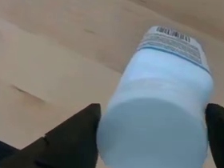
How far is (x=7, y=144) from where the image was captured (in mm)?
226

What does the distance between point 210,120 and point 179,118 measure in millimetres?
23

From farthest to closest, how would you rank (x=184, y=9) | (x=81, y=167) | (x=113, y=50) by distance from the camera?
(x=113, y=50)
(x=184, y=9)
(x=81, y=167)

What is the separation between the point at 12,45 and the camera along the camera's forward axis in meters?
0.19

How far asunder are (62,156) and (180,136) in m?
0.04

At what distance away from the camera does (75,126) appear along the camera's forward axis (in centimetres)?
8.3

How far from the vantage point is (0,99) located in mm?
209

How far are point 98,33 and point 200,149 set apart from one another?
10.4cm

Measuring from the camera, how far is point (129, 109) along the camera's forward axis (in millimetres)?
86

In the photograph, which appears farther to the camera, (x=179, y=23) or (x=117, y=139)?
(x=179, y=23)

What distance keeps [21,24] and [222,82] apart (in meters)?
0.14

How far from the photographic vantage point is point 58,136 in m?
0.08

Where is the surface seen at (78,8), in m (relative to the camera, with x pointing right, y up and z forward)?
(-0.020, 0.047, 0.163)

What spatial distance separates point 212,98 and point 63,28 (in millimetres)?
106

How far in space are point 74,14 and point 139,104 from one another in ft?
0.33

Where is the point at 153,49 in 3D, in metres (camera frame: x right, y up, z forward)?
(0.018, 0.015, 0.107)

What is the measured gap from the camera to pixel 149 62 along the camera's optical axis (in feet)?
0.33

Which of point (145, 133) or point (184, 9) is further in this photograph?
point (184, 9)

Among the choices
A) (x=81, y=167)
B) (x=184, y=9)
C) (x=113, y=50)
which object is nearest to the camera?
(x=81, y=167)

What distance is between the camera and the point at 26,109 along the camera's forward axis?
0.21m

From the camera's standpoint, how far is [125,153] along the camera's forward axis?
0.09 metres

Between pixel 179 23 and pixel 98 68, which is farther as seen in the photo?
pixel 98 68

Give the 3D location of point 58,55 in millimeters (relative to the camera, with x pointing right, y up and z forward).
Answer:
(-36, 20, 180)
